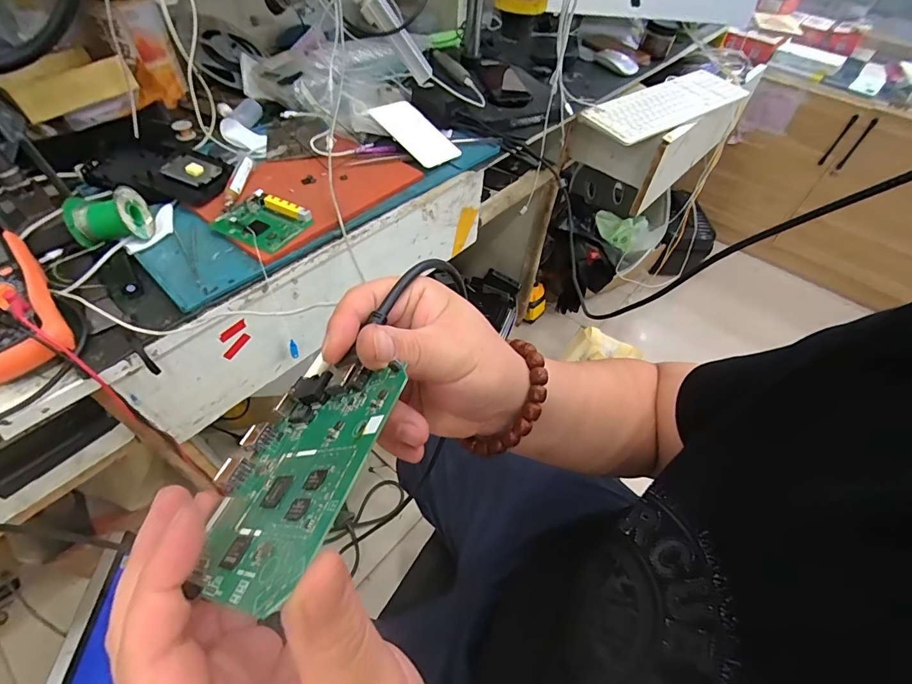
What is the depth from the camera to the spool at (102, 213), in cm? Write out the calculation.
Edge pixels: (64, 221), (150, 211)
True size across the line of sight ~ 10.6 cm
Apparent size = sqrt((150 - 64)**2 + (221 - 211)**2) = 87 px
Focal length ~ 440 px
Depth = focal length * true size / apparent size = 440 * 10.6 / 87 = 53.6 cm
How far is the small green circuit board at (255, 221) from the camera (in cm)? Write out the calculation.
Edge pixels: (210, 226), (312, 219)
True size across the line of sight ~ 13.4 cm
Apparent size = sqrt((312 - 210)**2 + (226 - 219)**2) = 102 px
Depth = focal length * true size / apparent size = 440 * 13.4 / 102 = 57.8 cm
